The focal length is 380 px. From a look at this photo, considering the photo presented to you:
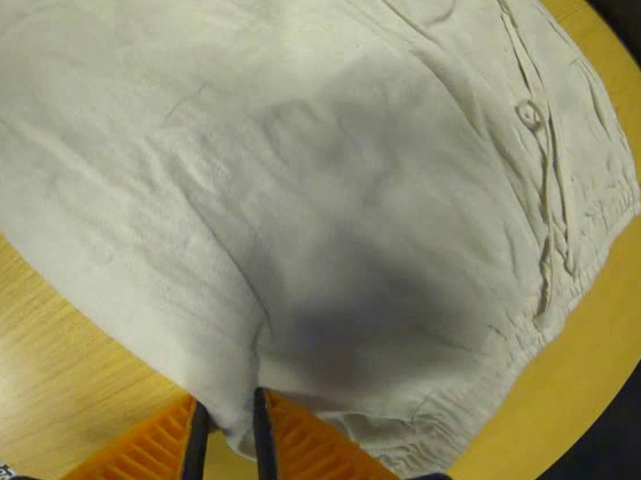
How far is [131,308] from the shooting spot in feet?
0.414

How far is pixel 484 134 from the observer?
164 mm

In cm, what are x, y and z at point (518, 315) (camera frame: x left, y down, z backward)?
(-10.5, 4.2, -16.8)

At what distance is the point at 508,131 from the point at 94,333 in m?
0.222

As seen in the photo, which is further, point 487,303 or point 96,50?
point 487,303

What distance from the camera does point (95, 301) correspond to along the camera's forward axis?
124 millimetres

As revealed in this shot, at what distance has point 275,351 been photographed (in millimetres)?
141

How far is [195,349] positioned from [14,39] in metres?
0.186

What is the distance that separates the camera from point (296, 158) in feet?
0.463

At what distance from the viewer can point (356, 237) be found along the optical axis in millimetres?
147

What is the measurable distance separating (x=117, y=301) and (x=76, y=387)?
53 millimetres

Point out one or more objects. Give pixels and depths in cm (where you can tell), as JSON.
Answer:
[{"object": "trousers", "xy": [248, 108], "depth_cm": 13.6}, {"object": "button", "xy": [529, 116]}]

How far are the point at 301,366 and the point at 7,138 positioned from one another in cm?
16.5

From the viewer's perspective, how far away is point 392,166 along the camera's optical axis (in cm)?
15.2

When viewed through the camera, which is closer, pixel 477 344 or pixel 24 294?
pixel 24 294

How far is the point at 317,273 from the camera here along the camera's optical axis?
14.3cm

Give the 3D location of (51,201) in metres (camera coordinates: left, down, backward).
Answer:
(0.101, -0.018, -0.114)
